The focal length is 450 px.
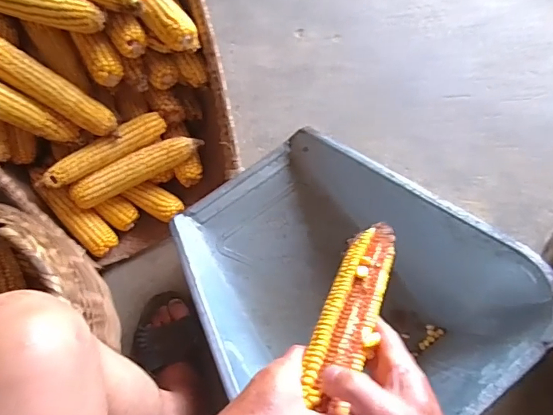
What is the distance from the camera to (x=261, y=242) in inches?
29.62

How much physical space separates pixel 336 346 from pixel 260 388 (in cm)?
7.7

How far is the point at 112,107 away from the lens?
0.747 m

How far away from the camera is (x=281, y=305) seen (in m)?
0.767

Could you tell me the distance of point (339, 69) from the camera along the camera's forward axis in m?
0.929

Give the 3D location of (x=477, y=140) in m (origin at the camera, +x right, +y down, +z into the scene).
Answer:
(0.382, -0.128, 0.896)

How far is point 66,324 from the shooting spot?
33.7 centimetres

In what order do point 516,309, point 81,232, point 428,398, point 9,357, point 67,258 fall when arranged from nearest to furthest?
1. point 9,357
2. point 428,398
3. point 67,258
4. point 516,309
5. point 81,232

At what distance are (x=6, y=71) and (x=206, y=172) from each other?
1.128 ft

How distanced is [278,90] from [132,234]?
408 mm

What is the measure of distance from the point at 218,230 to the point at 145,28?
335 millimetres

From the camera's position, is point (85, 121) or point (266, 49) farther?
point (266, 49)

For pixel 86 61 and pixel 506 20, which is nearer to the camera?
pixel 86 61

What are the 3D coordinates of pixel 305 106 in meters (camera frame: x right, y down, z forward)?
(0.054, -0.202, 0.908)

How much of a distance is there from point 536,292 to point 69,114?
70.1cm

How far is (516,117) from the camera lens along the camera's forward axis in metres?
0.932

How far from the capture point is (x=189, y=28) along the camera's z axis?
2.178 ft

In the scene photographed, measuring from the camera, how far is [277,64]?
3.061ft

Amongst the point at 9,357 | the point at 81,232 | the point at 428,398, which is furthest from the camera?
the point at 81,232

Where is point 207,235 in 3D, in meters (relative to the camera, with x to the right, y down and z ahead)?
(-0.117, 0.047, 0.741)

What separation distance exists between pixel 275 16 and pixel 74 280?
69.8 centimetres

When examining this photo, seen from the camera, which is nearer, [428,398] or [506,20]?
[428,398]

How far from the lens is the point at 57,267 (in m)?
0.509
